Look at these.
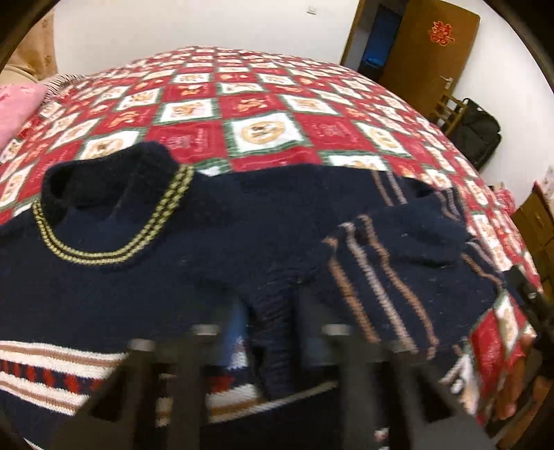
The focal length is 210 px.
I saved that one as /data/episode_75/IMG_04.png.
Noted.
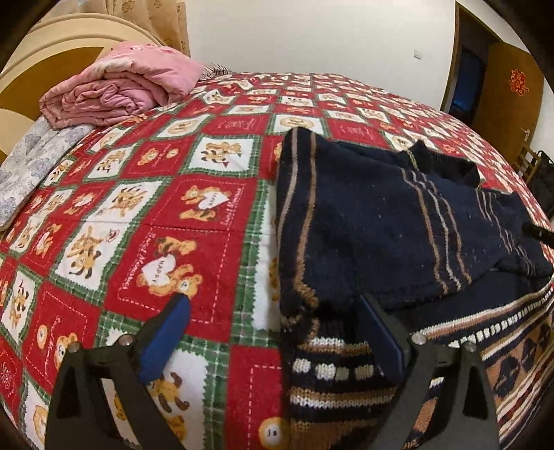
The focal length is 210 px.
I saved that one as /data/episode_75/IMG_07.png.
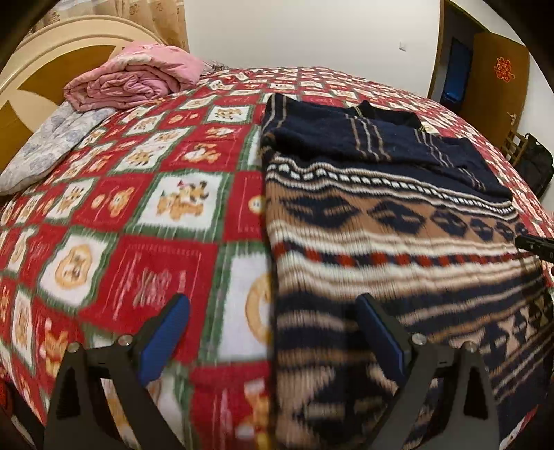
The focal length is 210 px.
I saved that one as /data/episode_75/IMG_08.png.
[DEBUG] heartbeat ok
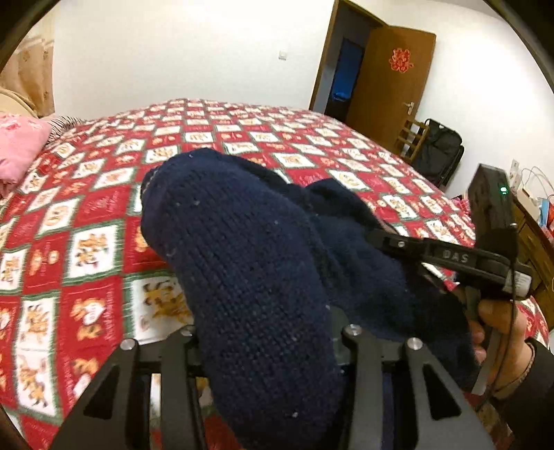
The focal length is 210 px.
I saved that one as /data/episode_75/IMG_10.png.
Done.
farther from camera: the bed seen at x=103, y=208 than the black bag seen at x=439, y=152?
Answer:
no
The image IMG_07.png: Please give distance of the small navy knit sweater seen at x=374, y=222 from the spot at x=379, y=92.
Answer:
101.7 centimeters
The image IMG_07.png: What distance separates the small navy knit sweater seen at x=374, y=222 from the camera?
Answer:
14.1 centimeters
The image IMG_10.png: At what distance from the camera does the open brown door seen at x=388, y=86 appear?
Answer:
170.4 centimeters
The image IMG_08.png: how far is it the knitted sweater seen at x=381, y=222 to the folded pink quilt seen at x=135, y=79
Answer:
75.3 centimeters
